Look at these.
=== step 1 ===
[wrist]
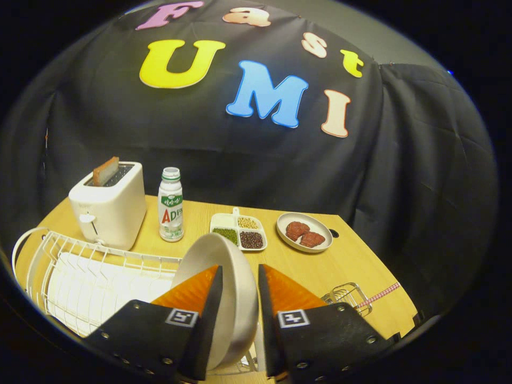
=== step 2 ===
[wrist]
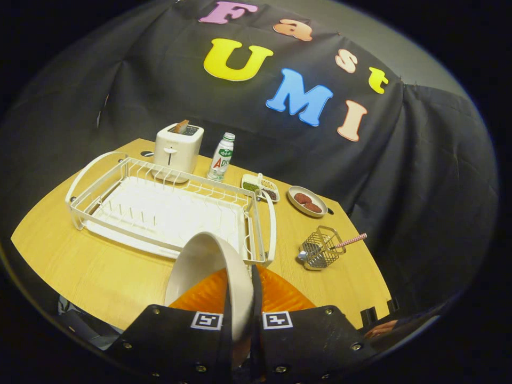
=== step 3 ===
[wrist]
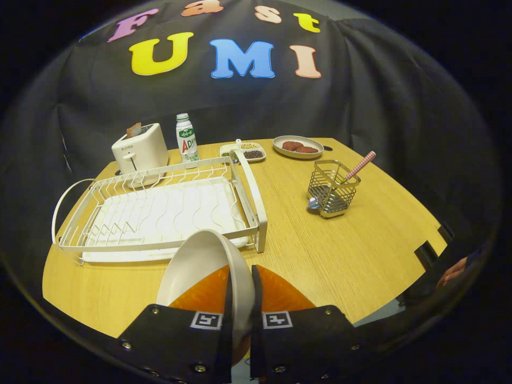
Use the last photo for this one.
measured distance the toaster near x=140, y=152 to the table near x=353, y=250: 544 mm.
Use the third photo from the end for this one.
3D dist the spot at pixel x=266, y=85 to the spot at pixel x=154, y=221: 685 mm.
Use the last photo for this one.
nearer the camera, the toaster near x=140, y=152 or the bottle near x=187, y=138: The toaster.
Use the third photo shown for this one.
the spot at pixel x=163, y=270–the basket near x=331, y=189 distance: 355 mm.
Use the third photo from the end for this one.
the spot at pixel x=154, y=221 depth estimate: 406 mm.
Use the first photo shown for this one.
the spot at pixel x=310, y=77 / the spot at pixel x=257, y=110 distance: 355 mm.
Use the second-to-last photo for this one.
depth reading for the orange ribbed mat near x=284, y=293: 92 mm.
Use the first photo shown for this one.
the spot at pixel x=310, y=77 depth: 621 mm.
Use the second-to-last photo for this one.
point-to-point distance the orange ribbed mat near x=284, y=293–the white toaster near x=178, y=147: 458 mm.
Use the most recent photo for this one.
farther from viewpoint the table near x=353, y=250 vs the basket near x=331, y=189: The basket.
